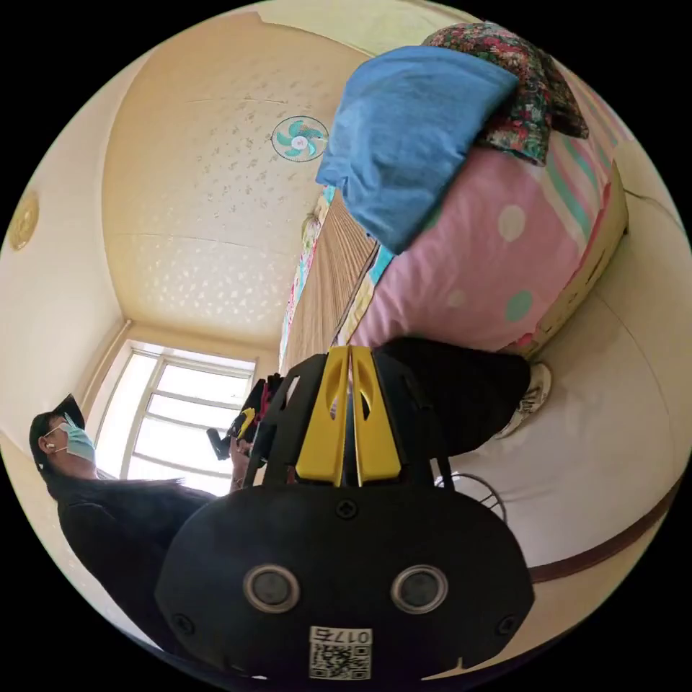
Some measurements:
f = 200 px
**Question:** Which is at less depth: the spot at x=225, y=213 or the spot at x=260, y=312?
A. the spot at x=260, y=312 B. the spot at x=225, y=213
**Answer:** B

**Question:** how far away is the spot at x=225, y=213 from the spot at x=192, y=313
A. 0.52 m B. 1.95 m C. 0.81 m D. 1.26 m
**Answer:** D

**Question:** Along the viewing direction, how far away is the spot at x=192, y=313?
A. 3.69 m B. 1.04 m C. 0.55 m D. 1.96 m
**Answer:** D

